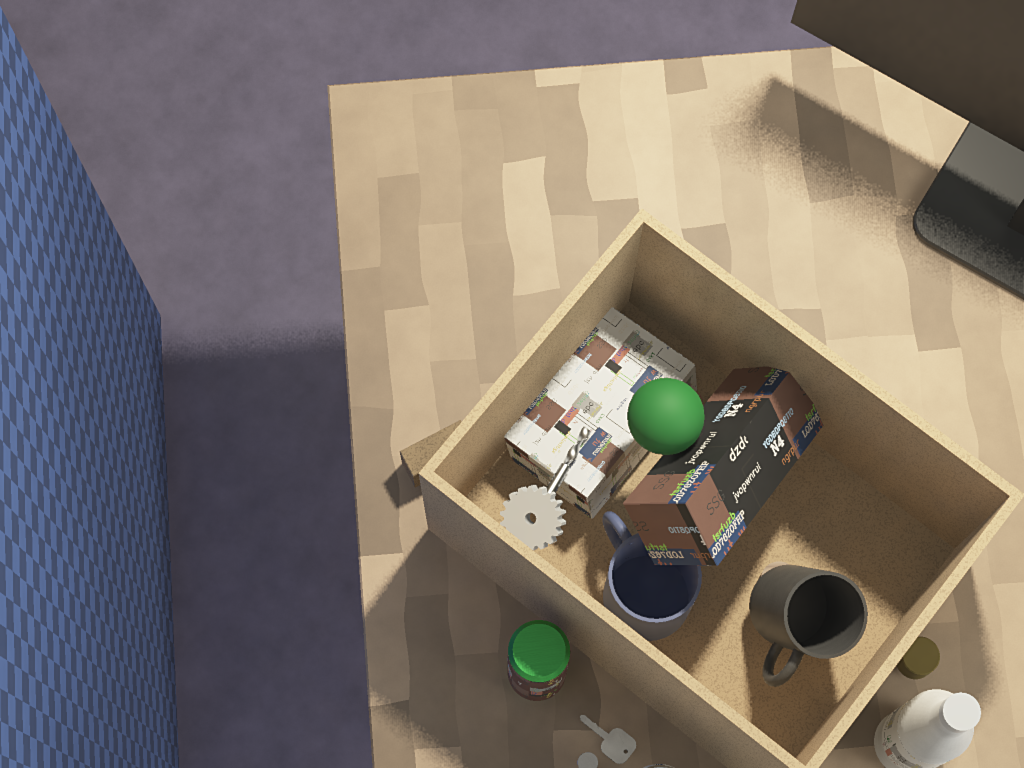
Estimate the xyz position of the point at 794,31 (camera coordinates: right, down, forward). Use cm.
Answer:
(38.6, -48.2, 282.3)

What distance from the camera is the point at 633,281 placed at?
6.286 ft

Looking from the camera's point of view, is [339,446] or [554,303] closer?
[554,303]

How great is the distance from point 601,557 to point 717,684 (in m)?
0.16

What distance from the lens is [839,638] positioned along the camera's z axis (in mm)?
1797

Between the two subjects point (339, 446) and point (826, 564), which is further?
point (339, 446)

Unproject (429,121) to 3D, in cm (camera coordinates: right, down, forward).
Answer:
(-8.1, -25.8, 202.8)

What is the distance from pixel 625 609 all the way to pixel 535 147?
0.49 m

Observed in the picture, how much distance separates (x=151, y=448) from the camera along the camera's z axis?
99.68 inches

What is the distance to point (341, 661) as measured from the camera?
2.58 metres

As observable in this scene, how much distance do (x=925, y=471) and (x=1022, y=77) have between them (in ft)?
1.15

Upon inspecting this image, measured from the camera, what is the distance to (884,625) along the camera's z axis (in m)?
1.89

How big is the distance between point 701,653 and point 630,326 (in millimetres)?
306

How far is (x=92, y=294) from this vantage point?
86.65 inches

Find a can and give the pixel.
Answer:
[538, 660]

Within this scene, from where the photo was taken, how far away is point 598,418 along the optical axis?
1.87 meters

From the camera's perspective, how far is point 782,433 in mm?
1812

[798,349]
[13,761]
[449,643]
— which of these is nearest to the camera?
[13,761]

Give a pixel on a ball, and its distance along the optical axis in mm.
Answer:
(665, 416), 1749 mm
